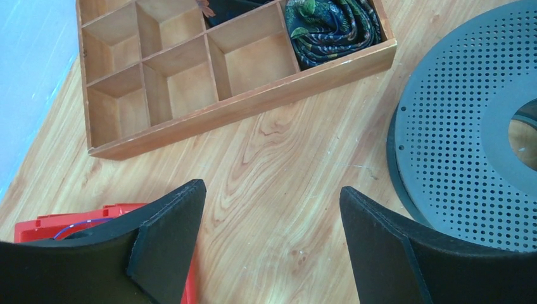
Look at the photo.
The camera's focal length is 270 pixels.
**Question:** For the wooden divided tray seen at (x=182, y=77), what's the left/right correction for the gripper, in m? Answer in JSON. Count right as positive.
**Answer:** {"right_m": -0.119}

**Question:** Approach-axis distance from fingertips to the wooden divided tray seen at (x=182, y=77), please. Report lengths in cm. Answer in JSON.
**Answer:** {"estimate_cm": 21.3}

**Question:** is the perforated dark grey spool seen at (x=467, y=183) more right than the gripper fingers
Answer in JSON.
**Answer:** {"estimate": true}

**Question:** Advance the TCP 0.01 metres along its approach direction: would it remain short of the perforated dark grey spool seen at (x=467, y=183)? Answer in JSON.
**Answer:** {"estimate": true}

